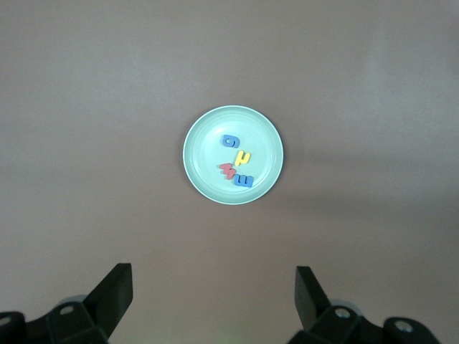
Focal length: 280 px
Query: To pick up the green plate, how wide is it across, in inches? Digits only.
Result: 7.8
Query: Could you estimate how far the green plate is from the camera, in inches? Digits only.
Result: 22.2
